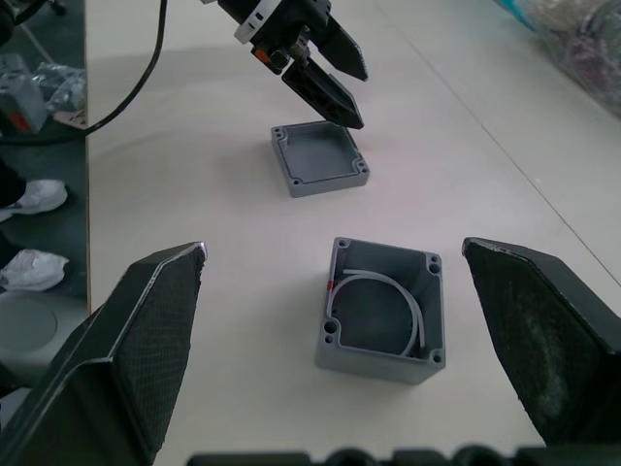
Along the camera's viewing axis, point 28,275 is 0.878m out.
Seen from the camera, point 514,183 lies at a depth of 0.346m.
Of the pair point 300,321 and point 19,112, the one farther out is point 19,112.
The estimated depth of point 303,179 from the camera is 0.321m.
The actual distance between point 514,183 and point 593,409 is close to 0.326m.
